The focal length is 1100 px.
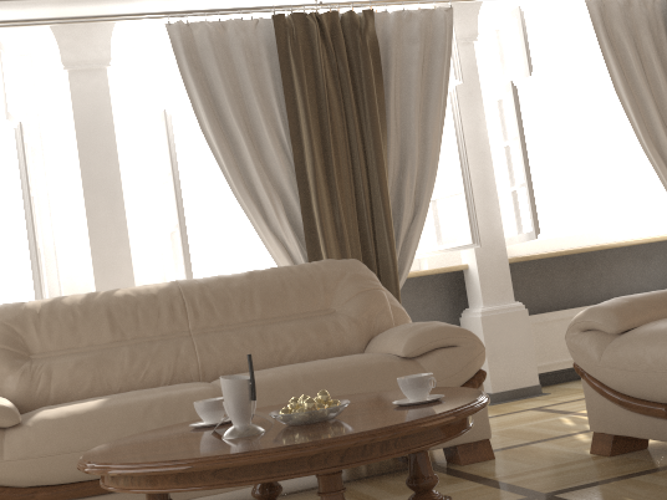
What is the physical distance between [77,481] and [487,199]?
126 inches

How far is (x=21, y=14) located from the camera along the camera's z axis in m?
5.37

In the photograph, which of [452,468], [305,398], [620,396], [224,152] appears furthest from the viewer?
[224,152]

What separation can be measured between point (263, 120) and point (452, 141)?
1311mm

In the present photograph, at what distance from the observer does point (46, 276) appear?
606 centimetres

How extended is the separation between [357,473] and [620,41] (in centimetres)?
316

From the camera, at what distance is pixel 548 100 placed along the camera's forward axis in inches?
278

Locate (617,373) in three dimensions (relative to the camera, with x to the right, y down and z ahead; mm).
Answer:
(987, 429, 3816)

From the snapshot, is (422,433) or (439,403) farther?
(439,403)

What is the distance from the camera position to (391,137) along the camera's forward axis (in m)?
5.79

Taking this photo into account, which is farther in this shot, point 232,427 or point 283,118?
point 283,118

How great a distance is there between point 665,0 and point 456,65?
135 centimetres

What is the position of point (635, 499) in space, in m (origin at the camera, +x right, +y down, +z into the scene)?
(0.89, 0.74, 3.27)

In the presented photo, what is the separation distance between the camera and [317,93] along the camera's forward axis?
565 centimetres

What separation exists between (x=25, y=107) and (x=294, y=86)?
1.57 metres

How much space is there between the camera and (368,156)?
5.70 m

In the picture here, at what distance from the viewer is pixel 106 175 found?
573cm

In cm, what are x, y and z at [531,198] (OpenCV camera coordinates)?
(112, -29, 620)

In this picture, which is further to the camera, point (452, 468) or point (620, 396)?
point (452, 468)

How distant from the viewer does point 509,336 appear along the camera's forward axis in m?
6.25

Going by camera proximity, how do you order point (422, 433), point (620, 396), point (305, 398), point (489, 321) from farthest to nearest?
point (489, 321) → point (620, 396) → point (305, 398) → point (422, 433)

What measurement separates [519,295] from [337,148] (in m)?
1.75

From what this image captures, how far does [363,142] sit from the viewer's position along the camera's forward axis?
5.73m
